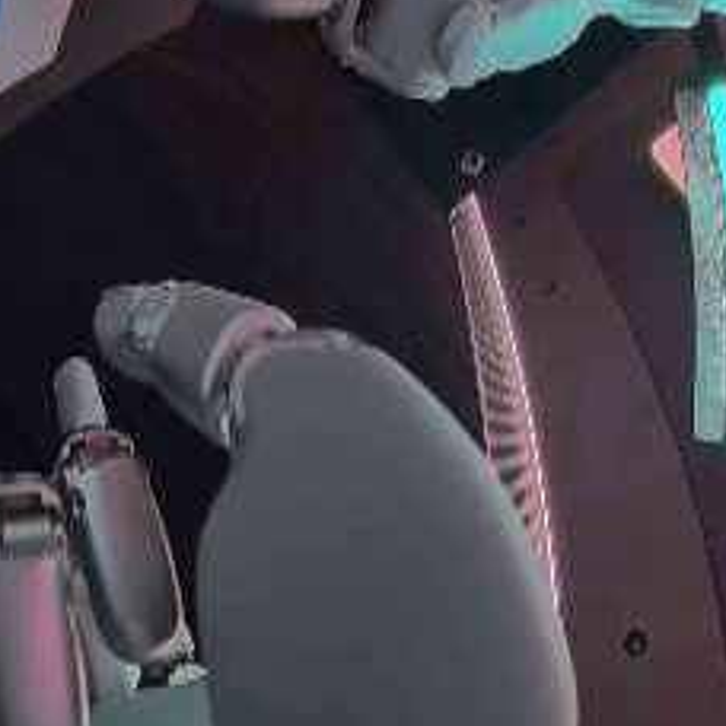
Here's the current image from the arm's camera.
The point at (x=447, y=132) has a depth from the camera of 280 centimetres.
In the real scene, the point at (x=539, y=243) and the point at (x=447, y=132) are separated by 86 centimetres, point to point.
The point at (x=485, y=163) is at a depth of 292 centimetres.
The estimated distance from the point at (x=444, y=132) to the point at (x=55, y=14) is 287 centimetres.
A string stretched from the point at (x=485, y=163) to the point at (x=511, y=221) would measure 46 centimetres.
